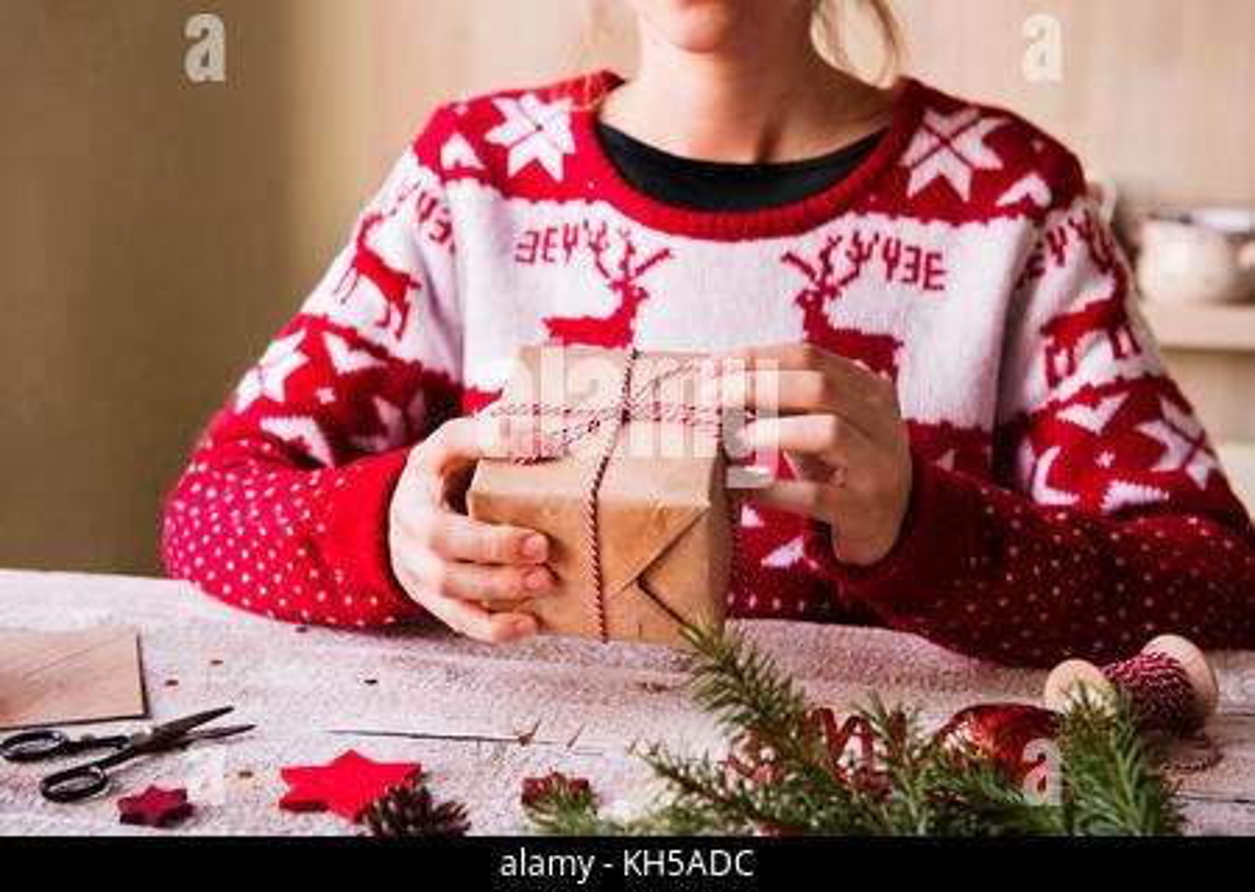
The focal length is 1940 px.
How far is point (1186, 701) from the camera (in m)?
0.992
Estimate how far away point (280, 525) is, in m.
1.176
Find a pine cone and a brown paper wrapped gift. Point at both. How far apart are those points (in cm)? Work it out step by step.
Pine cone: pixel (414, 815), depth ≈ 88.4 cm
Brown paper wrapped gift: pixel (628, 497), depth ≈ 92.9 cm
Offset across the image ≈ 17.4 cm
Depth offset = 92.9 − 88.4 = 4.5 cm
Straight-line distance = √(offset across the image² + depth offset²) = √(17.4² + 4.5²) = 18.0 cm
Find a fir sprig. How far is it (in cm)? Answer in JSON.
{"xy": [879, 784], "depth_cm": 80.7}
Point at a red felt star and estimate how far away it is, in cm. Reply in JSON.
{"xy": [344, 784], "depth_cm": 91.9}
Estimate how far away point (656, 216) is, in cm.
136.8
